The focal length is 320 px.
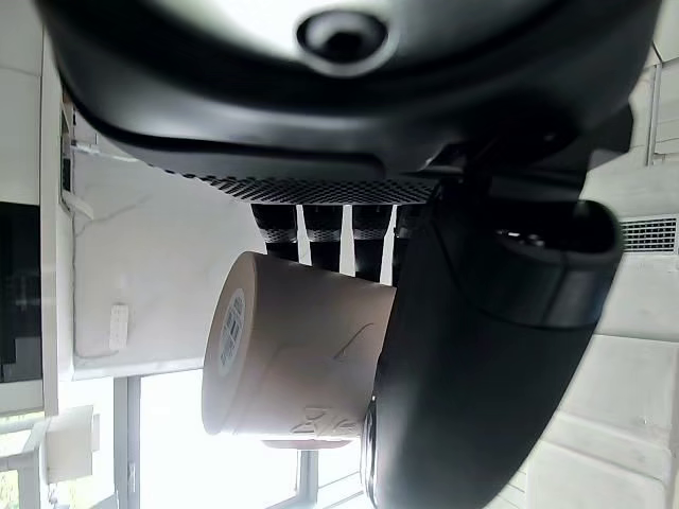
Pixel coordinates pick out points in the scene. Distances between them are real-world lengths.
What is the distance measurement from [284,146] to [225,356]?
0.244 feet

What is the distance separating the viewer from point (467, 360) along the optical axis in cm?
6.8

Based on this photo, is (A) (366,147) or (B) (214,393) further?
(B) (214,393)

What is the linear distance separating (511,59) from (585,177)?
0.03 metres

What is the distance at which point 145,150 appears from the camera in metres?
0.06

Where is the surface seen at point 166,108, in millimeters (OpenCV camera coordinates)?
(-32, -27, 55)

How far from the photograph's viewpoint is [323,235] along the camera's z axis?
150mm

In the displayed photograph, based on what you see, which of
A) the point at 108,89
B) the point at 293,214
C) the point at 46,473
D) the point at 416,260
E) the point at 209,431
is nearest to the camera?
the point at 108,89

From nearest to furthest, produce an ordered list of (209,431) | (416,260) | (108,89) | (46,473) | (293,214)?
(108,89) → (416,260) → (209,431) → (293,214) → (46,473)

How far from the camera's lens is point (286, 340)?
0.10m

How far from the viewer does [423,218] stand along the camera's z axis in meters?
0.07

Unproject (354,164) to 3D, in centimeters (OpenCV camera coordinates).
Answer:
(0.0, -2.1, 6.5)

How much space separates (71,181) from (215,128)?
4.557 ft

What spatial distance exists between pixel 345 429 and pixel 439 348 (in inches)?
2.08

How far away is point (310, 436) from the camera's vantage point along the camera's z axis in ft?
0.33

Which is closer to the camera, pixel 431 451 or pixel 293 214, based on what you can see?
pixel 431 451

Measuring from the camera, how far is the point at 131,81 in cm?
5.1

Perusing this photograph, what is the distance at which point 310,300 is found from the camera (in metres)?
0.11

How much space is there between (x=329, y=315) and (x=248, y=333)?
1.05 inches

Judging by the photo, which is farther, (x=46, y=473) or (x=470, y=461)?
(x=46, y=473)

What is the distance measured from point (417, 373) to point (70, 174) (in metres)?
1.41

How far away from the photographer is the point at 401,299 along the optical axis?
0.08m

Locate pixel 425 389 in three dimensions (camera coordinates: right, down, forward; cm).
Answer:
(1.6, 2.8, 7.3)
